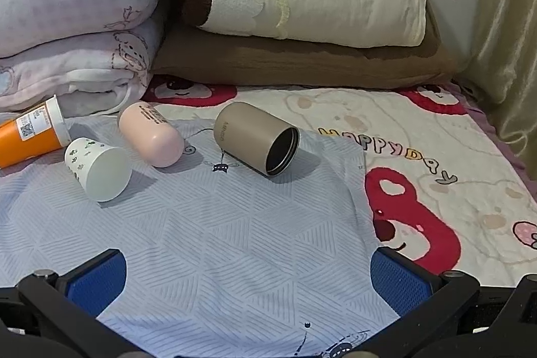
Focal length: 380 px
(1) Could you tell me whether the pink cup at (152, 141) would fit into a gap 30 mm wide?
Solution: no
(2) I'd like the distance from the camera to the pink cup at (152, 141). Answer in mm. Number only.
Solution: 492
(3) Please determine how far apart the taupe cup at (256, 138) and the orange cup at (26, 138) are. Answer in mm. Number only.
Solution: 325
